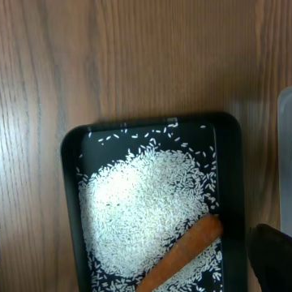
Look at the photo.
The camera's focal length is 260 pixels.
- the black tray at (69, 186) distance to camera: 29 centimetres.
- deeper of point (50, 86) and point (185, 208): Point (185, 208).
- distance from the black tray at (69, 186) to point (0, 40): 17 centimetres.
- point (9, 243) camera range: 29 centimetres.
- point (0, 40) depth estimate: 26 centimetres.
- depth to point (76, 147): 29 centimetres.
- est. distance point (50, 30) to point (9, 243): 24 centimetres.
